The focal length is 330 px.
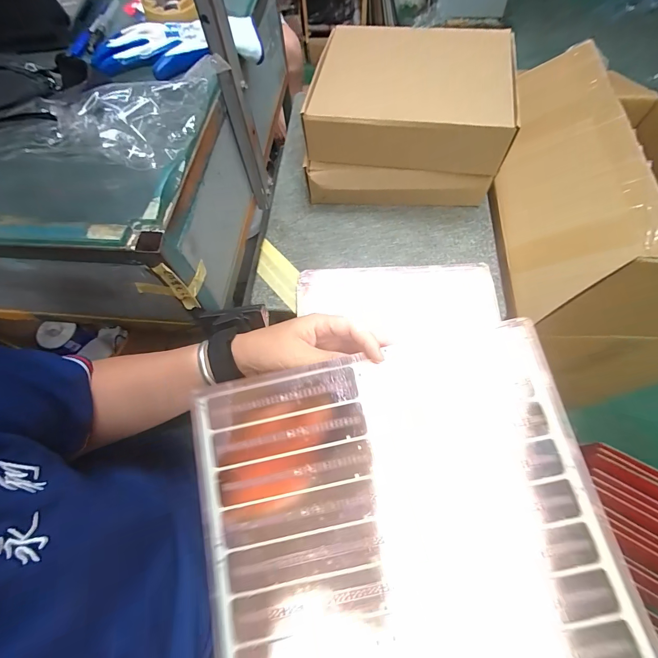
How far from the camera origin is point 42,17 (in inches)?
17.39

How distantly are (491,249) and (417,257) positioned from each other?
132 millimetres

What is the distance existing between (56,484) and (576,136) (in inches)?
32.98

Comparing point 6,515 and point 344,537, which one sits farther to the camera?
point 344,537

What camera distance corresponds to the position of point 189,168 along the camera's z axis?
0.351m

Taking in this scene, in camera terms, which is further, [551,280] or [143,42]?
[551,280]

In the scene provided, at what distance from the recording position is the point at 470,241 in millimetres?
581

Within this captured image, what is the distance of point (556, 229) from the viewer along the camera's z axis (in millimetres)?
548

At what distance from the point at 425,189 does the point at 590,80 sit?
36.4 cm

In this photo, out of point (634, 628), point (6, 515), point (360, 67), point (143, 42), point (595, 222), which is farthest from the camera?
point (360, 67)

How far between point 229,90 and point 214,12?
71mm

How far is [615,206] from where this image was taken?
0.497m

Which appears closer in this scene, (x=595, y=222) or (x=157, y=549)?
(x=157, y=549)

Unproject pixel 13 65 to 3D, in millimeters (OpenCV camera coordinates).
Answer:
(-367, -307, 380)

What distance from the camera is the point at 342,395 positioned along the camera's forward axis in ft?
0.949

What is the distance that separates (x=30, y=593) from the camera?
0.180 meters

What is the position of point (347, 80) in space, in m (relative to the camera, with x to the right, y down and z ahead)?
(0.038, -0.512, 0.672)

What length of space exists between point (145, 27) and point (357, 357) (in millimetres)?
498

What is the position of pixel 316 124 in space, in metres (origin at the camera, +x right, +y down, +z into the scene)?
(-0.020, -0.325, 0.518)

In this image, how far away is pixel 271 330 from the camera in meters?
0.318

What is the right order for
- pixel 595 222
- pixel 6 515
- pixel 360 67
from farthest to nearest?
pixel 360 67
pixel 595 222
pixel 6 515

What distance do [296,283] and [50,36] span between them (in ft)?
1.583

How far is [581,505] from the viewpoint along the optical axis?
10.16 inches
